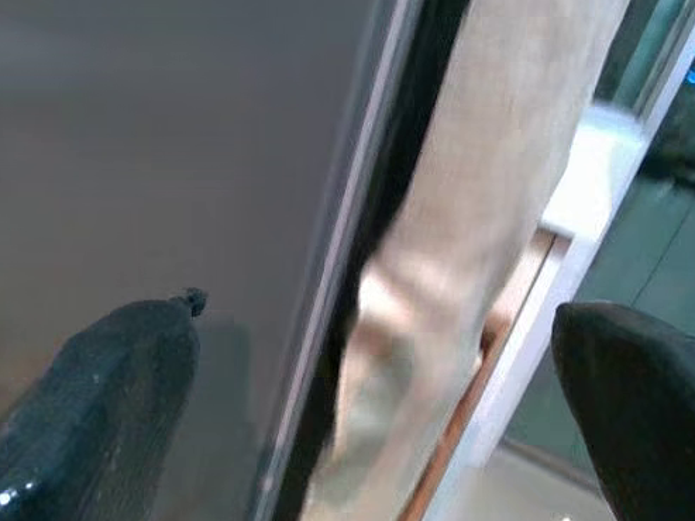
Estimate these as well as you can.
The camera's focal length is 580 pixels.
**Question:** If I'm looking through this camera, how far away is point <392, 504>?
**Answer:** Around 9.5 in.

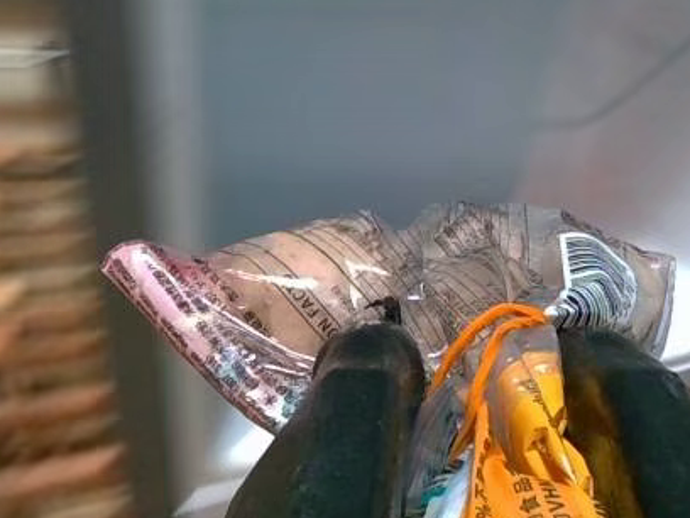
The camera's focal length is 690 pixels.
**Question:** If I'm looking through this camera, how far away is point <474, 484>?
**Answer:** Around 3.0 in.

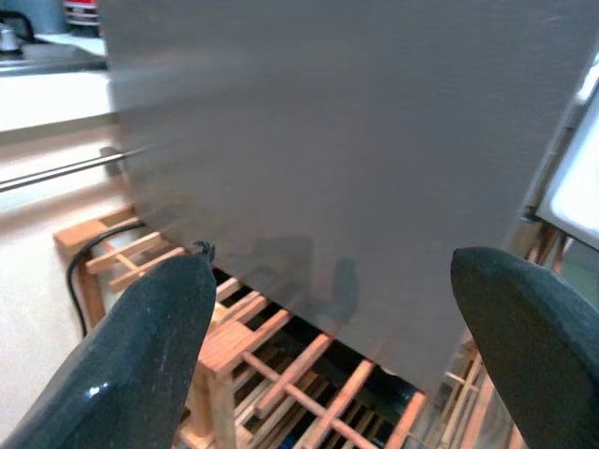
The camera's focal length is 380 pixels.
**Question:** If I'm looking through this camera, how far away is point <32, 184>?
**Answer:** Around 16.2 in.

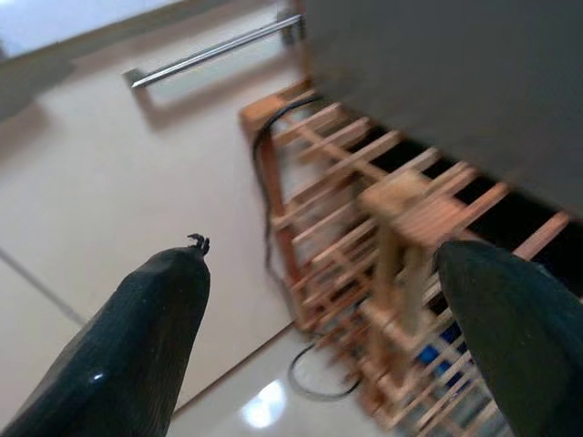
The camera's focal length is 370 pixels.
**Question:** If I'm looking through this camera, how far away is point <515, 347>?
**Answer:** Around 2.8 in.

